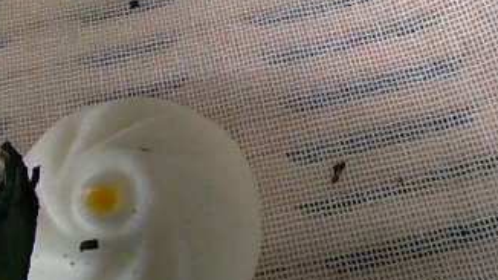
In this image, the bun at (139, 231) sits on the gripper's left.
